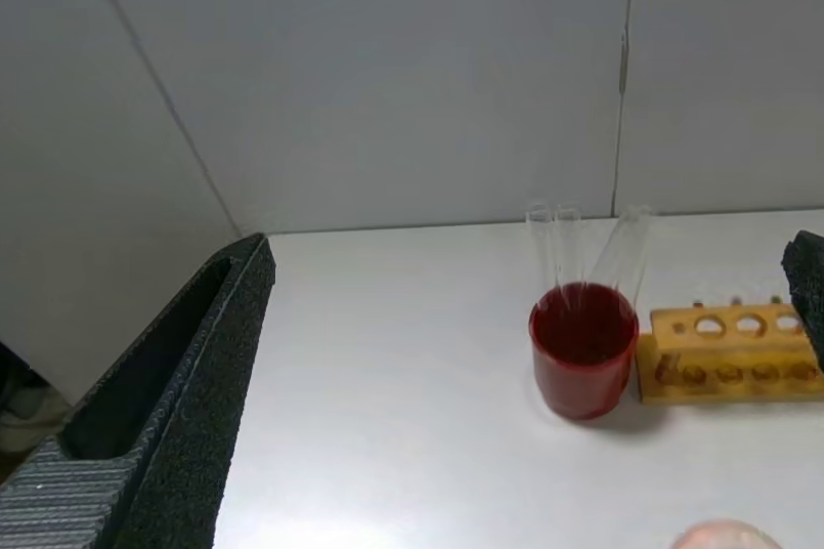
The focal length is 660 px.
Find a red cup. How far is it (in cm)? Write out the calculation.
Location: (581, 318)
Opposite edges: (583, 283), (583, 419)
Size in the image = 419 − 283 = 136 px
Actual size ≈ 11.0 cm
Depth = focal length × actual size ÷ size in the image = 660 × 11.0 ÷ 136 = 53.4 cm
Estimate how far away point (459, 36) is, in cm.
54.4
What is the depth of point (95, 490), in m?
0.071
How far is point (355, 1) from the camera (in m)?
0.525
